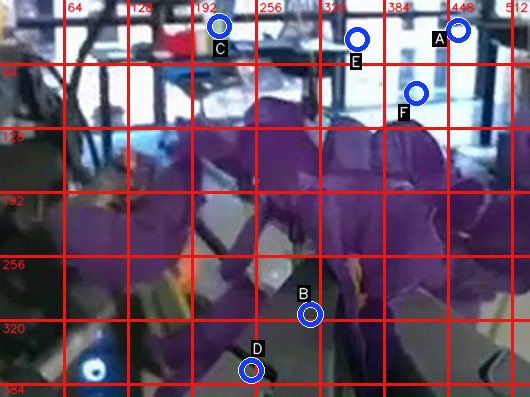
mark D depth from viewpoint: 0.07 meters
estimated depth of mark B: 0.08 meters
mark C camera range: 4.64 meters
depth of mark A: 5.13 meters
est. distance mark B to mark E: 5.21 meters
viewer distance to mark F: 5.32 meters
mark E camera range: 5.13 meters
